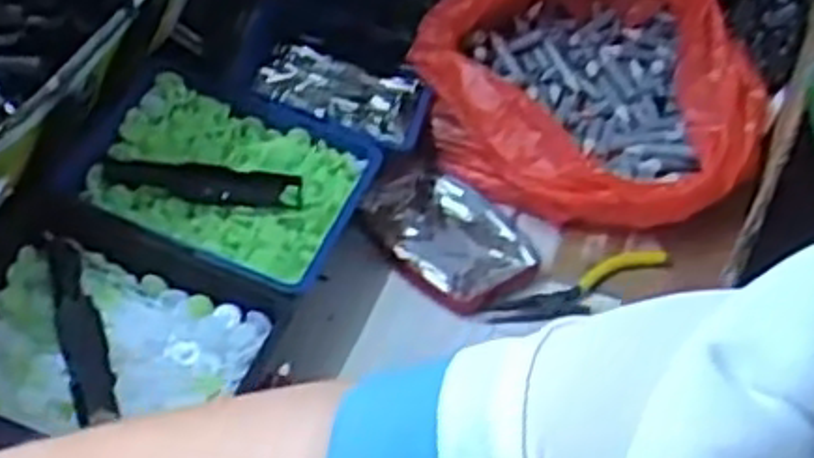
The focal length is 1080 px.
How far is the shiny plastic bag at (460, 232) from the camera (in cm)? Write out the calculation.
Endpoints: (390, 179), (507, 295)
True span ~ 10.7 cm
Span in pixels = sqrt((507 - 390)**2 + (295 - 179)**2) = 165 px
Distance from the camera = focal length * true span / span in pixels = 1080 * 10.7 / 165 = 70.0 cm
